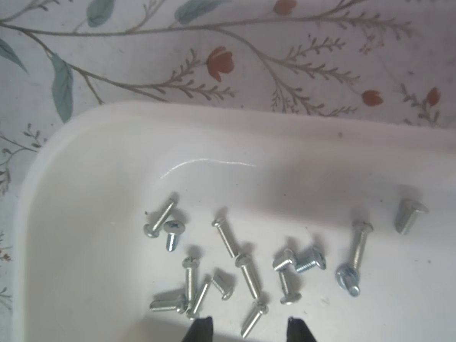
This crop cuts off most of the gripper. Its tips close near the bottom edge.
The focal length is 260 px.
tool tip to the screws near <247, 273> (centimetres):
5.2
